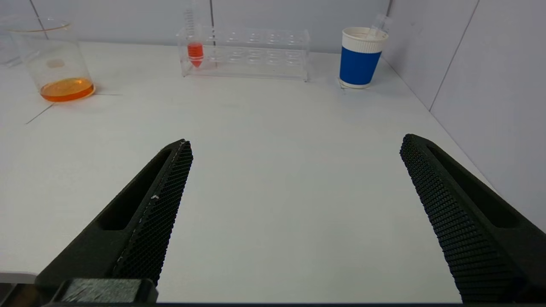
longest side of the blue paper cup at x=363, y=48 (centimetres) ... 11
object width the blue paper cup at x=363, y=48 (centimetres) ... 6
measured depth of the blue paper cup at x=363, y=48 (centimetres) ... 46
